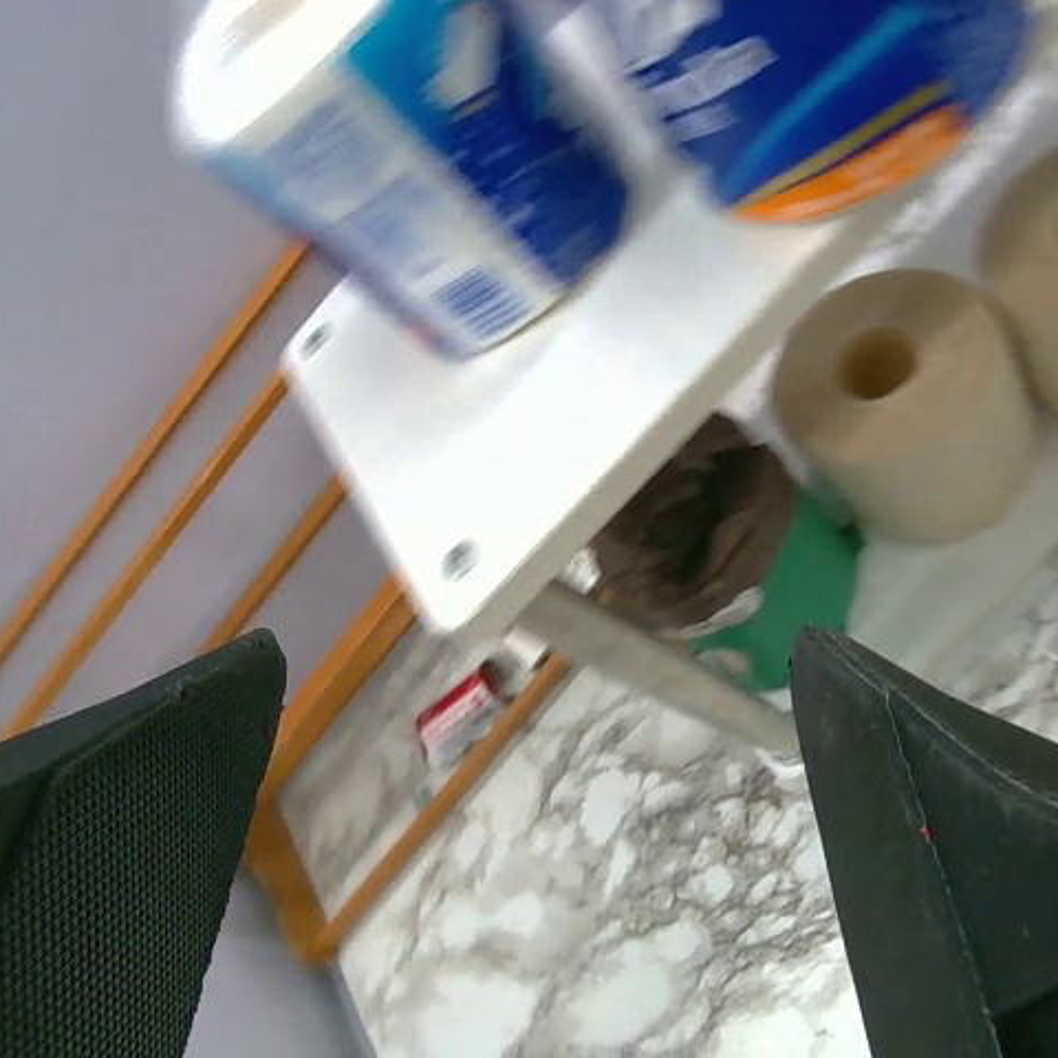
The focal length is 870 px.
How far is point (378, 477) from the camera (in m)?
0.316
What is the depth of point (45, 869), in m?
0.081
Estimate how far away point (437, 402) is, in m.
0.313
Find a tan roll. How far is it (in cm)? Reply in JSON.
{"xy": [895, 391], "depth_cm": 44.1}
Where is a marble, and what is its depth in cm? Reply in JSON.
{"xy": [622, 898], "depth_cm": 57.6}
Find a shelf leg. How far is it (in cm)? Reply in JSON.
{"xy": [583, 629], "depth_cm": 31.7}
